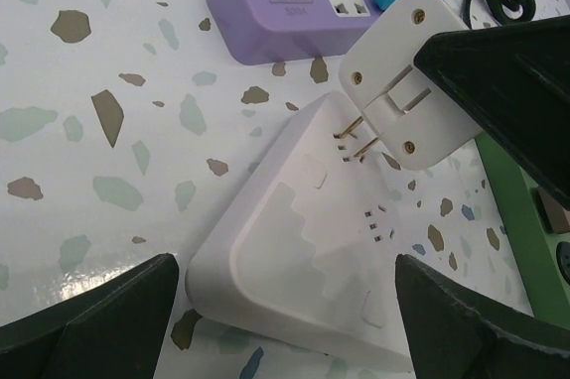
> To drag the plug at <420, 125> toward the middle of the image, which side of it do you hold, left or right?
left
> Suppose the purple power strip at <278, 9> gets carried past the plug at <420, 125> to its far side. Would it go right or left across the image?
right
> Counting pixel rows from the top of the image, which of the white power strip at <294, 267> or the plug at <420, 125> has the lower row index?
the plug
